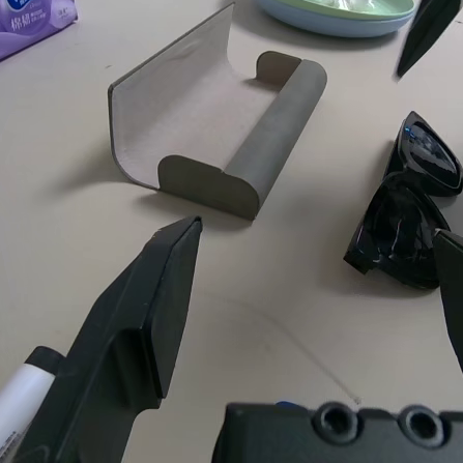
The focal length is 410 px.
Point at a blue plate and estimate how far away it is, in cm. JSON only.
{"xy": [306, 20], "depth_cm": 39.2}
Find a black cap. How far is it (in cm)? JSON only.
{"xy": [46, 358], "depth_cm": 14.2}
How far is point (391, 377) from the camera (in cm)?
17.0
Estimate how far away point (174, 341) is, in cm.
9.8
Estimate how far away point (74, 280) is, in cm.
18.1
